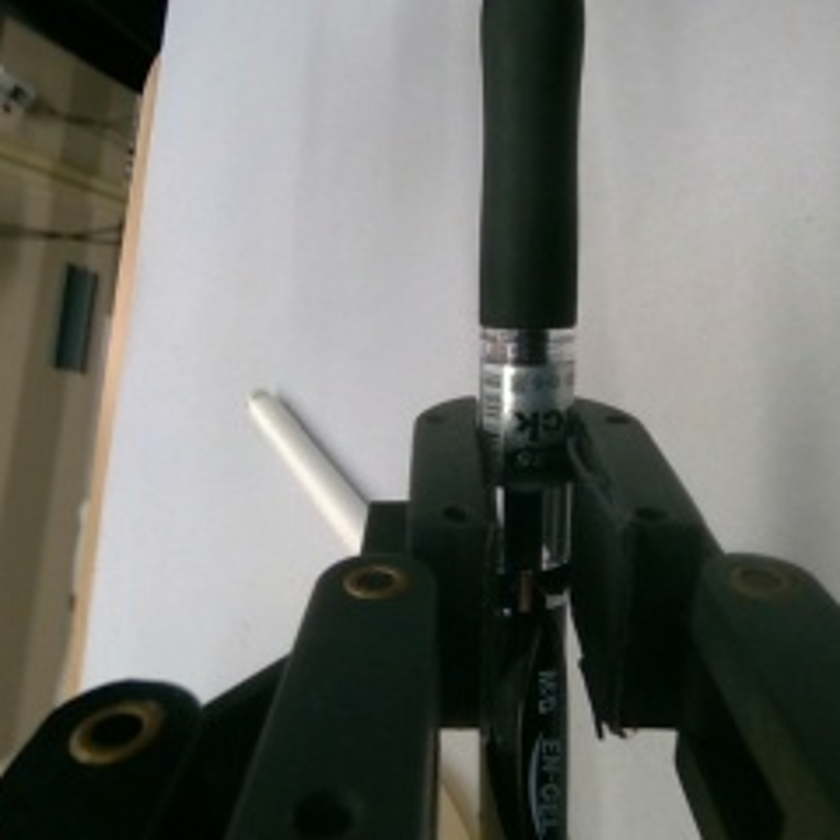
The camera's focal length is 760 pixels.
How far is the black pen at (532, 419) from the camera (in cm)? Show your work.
Real size ≈ 1.1 cm
Opposite edges: (481, 418), (569, 420)
Size in pixels = √((569 − 481)² + (420 − 418)²) = 88 px
Depth = focal length × real size / size in pixels = 760 × 1.1 / 88 = 9.5 cm
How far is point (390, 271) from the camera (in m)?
0.256
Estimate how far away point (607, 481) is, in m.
0.085
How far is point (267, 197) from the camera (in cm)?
33.8
